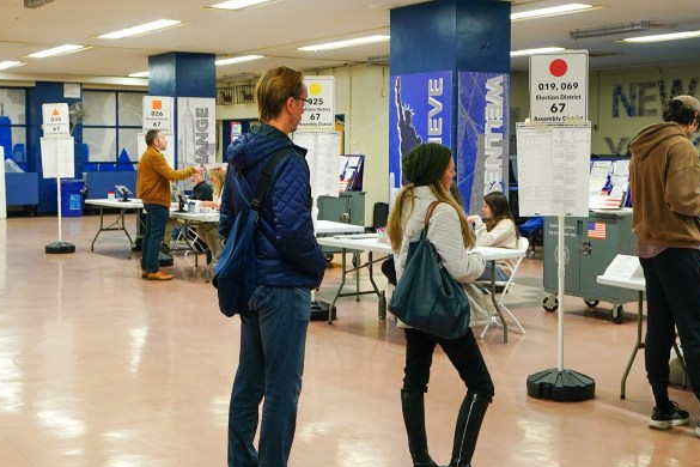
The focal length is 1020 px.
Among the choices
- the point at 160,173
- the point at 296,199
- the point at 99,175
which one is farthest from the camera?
the point at 99,175

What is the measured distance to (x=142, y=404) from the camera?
590 centimetres

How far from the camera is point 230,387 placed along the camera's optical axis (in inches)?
250

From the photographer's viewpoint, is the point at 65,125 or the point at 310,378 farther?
the point at 65,125

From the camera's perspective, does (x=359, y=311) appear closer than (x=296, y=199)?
No

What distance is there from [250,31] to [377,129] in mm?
4871

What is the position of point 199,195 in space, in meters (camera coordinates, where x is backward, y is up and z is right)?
(-13.01, 0.48, -1.92)

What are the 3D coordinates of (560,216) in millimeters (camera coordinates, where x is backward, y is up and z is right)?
(-6063, 104, 1249)

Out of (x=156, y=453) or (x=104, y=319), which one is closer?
(x=156, y=453)

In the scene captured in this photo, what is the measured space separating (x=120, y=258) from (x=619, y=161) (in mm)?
6926

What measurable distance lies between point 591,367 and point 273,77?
392cm

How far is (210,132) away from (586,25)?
20.4ft

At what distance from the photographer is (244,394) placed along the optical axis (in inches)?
159

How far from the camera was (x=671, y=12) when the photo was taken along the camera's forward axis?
11115 millimetres

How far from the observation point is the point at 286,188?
3817 mm

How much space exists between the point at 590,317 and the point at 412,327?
5.31 metres

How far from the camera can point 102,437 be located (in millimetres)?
5215

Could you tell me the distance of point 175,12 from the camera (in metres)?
11.3

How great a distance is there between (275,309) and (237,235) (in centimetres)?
31

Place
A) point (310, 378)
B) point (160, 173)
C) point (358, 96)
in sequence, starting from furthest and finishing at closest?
point (358, 96) → point (160, 173) → point (310, 378)

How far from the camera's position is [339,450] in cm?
501

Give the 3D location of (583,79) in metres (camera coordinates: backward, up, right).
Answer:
(-5.86, 0.89, 1.34)

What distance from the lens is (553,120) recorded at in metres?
5.90
